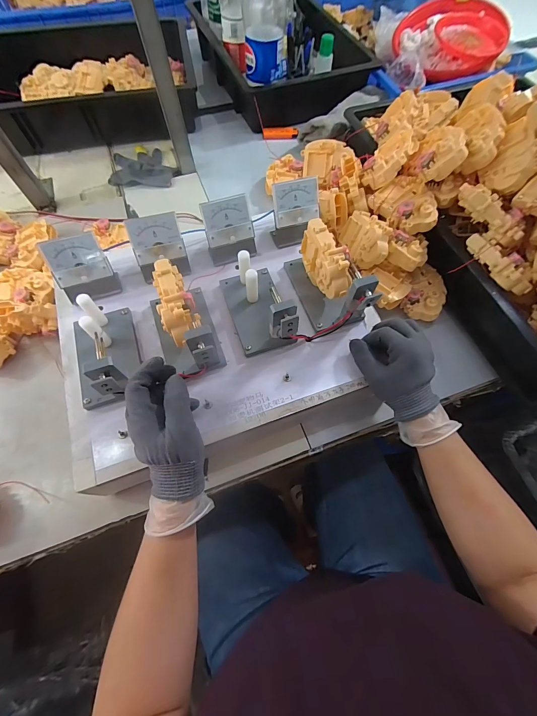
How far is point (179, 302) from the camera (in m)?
0.326
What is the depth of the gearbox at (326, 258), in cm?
39.7
